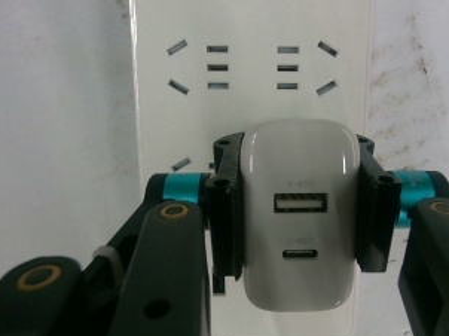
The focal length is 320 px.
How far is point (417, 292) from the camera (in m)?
0.07
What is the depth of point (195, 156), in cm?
12.2
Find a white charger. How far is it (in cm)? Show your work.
Position in the image: (301, 159)
Endpoints: (300, 119), (300, 309)
Size in the image = 309 − 119 = 190 px
Actual size ≈ 5.9 cm
Depth = focal length × actual size ÷ size in the image = 320 × 5.9 ÷ 190 = 9.9 cm
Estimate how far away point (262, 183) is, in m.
0.09
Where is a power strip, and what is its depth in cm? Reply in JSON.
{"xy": [247, 63], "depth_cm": 11.6}
